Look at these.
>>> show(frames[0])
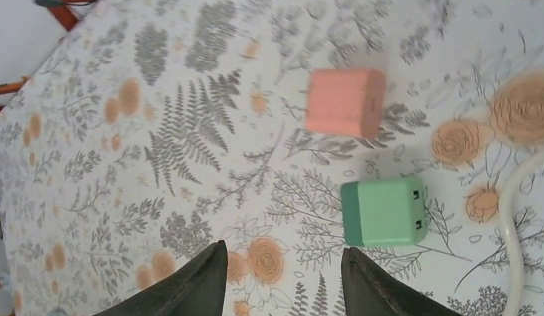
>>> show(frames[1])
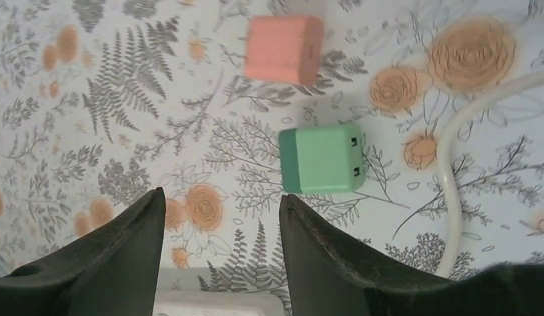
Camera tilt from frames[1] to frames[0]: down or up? Up
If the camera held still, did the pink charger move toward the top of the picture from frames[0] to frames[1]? Yes
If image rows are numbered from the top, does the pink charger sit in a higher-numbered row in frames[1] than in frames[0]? No
